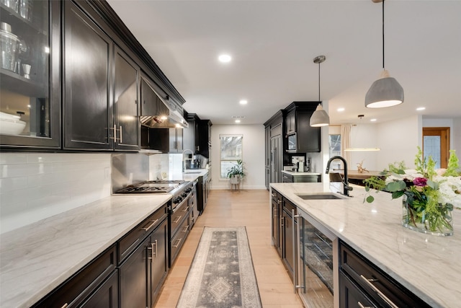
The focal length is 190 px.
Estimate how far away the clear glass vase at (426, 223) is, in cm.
100.3
